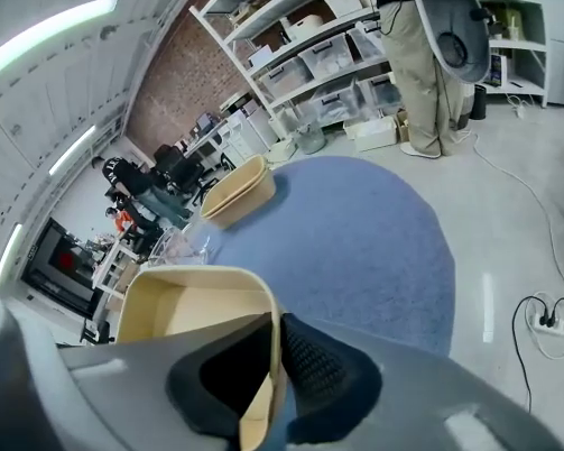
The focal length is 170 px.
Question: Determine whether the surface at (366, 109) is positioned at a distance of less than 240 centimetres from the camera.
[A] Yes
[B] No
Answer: A

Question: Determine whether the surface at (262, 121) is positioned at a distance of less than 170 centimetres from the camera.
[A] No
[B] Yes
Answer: A

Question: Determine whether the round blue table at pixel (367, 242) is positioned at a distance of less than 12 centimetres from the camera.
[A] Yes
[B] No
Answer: B

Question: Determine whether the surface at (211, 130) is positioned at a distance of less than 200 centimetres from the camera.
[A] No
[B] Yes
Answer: A

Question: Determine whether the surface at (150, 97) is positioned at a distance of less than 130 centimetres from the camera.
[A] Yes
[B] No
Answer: B

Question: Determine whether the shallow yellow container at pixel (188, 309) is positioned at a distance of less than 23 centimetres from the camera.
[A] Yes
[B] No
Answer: A

